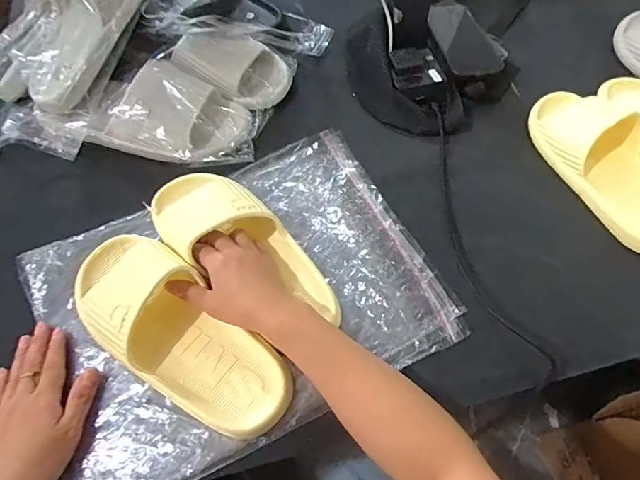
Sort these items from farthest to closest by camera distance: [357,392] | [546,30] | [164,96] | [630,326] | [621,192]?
[546,30] > [164,96] > [621,192] > [630,326] > [357,392]

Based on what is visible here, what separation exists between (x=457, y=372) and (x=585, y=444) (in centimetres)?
65.0

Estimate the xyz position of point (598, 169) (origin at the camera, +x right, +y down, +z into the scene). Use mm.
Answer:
(340, -86, 488)

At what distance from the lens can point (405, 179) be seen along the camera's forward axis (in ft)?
1.746

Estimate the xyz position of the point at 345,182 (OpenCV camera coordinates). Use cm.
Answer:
(3.2, -7.0, 51.7)

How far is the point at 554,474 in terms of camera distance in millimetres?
1000

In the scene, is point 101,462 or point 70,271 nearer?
point 101,462

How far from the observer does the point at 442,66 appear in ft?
1.939

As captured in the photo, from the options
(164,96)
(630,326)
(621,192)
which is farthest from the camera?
(164,96)

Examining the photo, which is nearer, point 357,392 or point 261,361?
point 357,392

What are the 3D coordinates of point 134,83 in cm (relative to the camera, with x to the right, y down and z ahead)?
(-23.2, -19.7, 55.8)

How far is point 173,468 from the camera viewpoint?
390 millimetres

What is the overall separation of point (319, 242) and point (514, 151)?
0.926 feet

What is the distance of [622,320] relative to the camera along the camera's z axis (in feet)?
1.361

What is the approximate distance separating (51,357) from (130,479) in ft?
0.481

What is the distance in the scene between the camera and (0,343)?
0.515 meters

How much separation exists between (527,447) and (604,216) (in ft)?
2.811

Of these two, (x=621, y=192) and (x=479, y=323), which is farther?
(x=621, y=192)

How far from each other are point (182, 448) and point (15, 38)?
597 millimetres

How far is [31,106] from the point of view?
60.6 centimetres

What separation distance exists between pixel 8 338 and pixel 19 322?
20mm

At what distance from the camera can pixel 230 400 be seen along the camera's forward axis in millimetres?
400

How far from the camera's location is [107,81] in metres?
0.586
